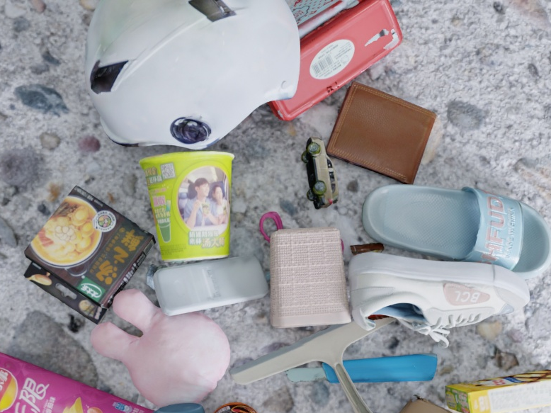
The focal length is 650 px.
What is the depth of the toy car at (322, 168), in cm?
81.8
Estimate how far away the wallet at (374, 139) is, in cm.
83.6
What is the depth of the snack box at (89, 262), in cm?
78.3
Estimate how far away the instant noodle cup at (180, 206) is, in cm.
77.2
